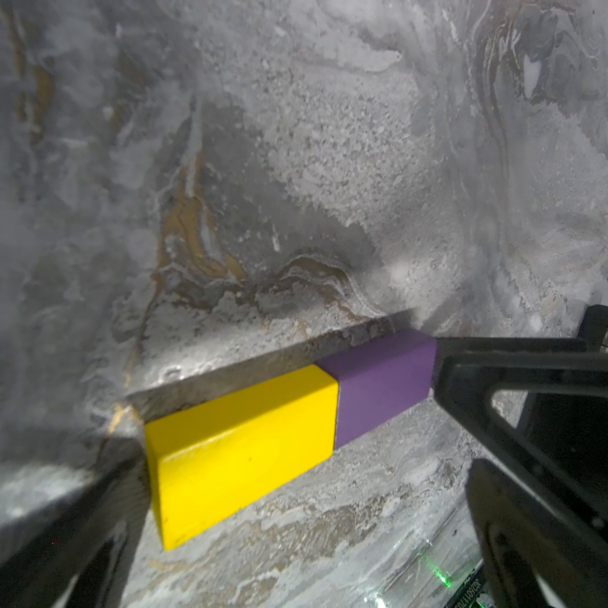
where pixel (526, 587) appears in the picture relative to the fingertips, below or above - below
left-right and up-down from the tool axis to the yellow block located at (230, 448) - left by 2.1 cm, up by 0.9 cm
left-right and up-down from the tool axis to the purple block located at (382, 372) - right by 2.9 cm, up by 0.2 cm
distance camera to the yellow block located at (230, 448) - 9.4 cm
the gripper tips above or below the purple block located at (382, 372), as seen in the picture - below
